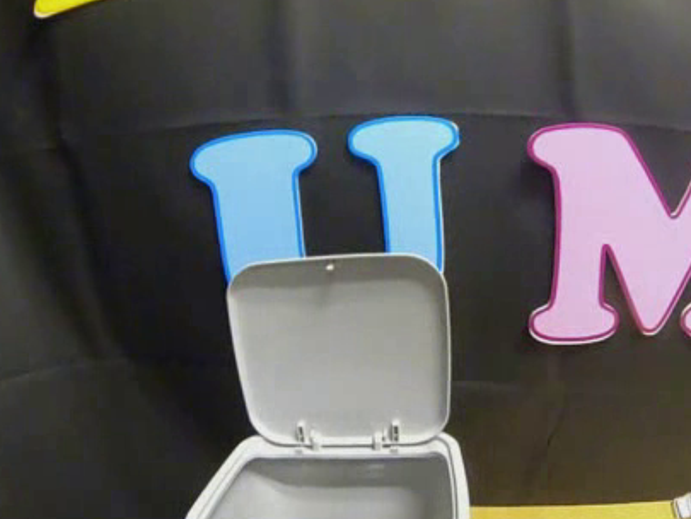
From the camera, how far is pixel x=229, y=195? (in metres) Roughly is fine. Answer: ~0.69 metres
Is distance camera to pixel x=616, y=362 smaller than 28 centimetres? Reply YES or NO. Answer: NO
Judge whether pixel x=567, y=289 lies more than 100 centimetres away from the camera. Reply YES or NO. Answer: NO
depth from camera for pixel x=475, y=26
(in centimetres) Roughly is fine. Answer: ~61 centimetres
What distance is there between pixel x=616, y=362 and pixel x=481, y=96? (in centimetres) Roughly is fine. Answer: ~43 centimetres
